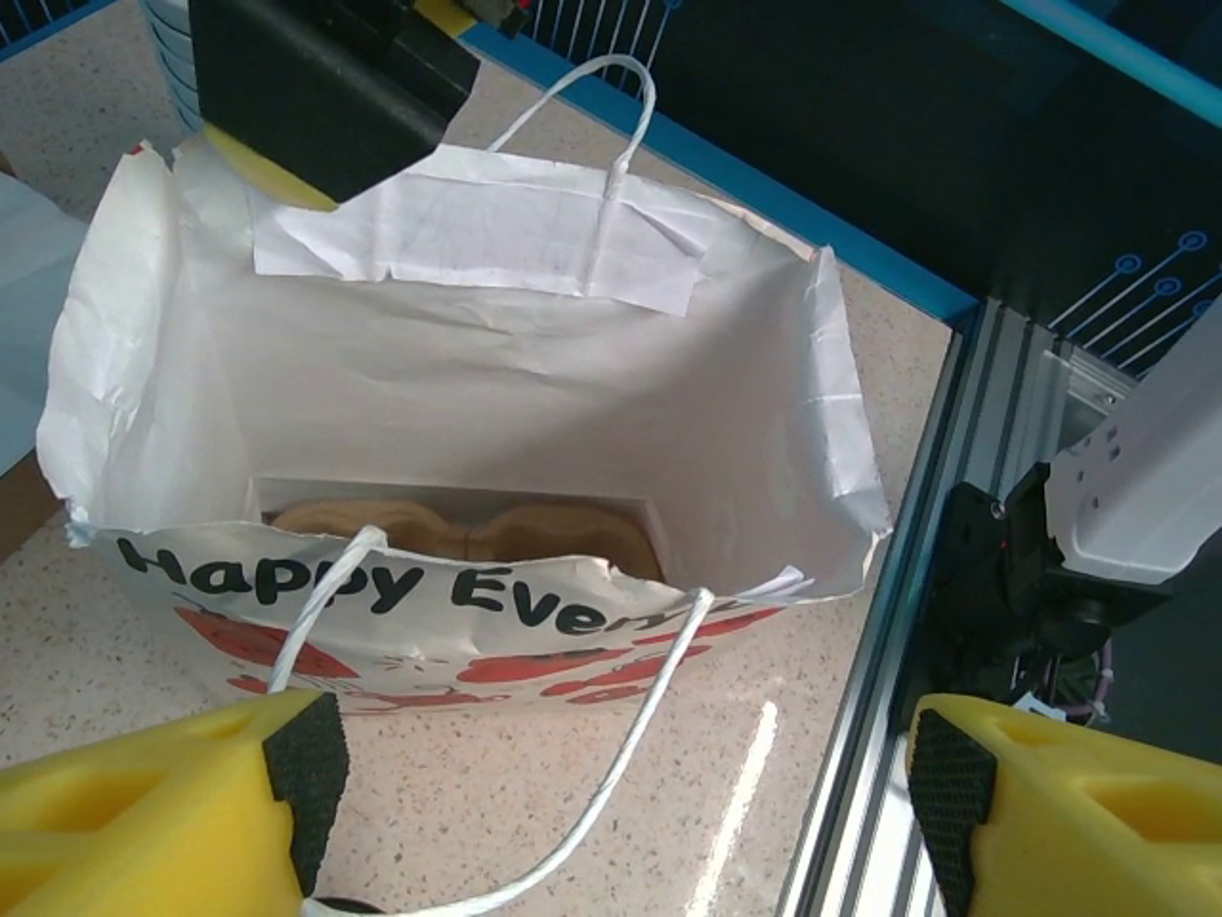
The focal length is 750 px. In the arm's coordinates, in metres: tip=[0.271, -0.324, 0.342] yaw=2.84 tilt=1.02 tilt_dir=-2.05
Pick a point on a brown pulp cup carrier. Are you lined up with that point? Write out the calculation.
Brown pulp cup carrier: pixel (537, 530)
Spot straight below the gripper: (443, 839)
Error right in the picture: about 0.030 m
Error up in the picture: about 0.153 m
Picture right, in the arm's axes = (cos(yaw), sin(yaw)) = (cos(2.84), sin(2.84)) = (-0.955, 0.297)
Picture up, in the arm's axes = (-sin(yaw), cos(yaw)) = (-0.297, -0.955)
Move = error right * picture right + error up * picture up = 0.030 * (-0.955, 0.297) + 0.153 * (-0.297, -0.955) = (-0.074, -0.137) m
Target = tip + move = (0.271, -0.324) + (-0.074, -0.137) = (0.197, -0.461) m
Distance to move = sqrt((-0.074)^2 + (-0.137)^2) = 0.156 m
Lined up (within 0.02 m)? 0.156 >= 0.02, so no
